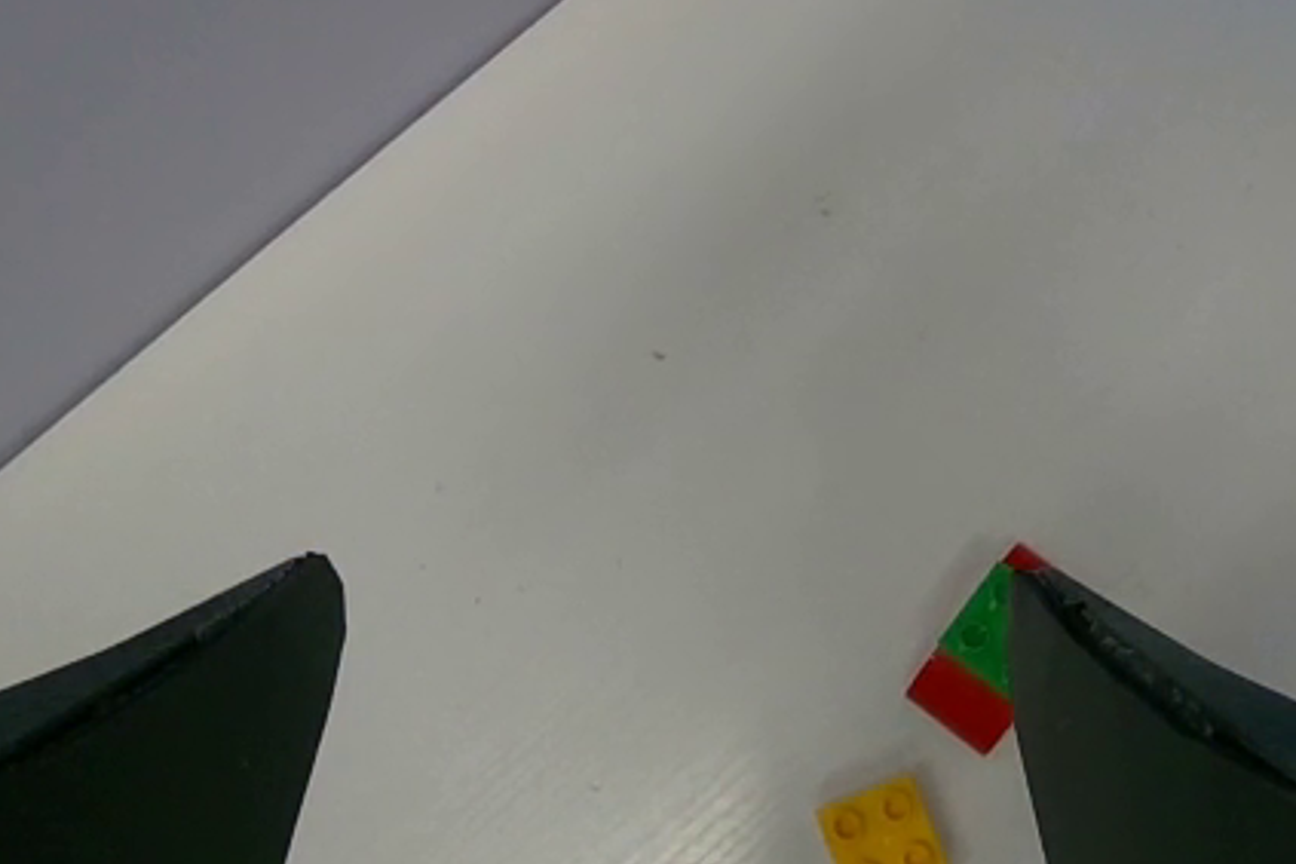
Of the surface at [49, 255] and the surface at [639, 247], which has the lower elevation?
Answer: It's the surface at [639, 247].
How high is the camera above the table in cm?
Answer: It's 40.1 centimetres up.
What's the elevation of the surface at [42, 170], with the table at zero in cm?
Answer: Its height is 9.3 centimetres.
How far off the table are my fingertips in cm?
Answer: The tips are 25.5 centimetres up.
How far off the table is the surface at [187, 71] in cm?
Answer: Its height is 8.6 centimetres.
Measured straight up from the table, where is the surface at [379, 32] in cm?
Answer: It's 4.5 centimetres up.
